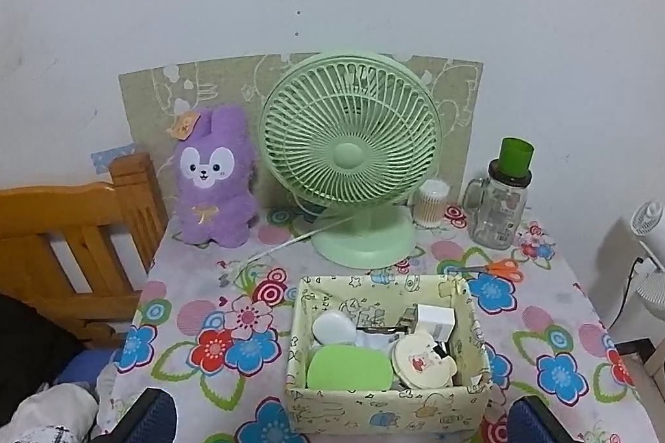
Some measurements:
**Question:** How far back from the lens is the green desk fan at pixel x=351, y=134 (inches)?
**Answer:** 16 in.

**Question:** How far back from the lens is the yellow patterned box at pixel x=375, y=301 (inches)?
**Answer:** 19 in.

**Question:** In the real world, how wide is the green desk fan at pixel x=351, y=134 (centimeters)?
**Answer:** 21 cm.

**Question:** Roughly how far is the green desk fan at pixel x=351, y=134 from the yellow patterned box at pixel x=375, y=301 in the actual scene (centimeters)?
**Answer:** 20 cm.

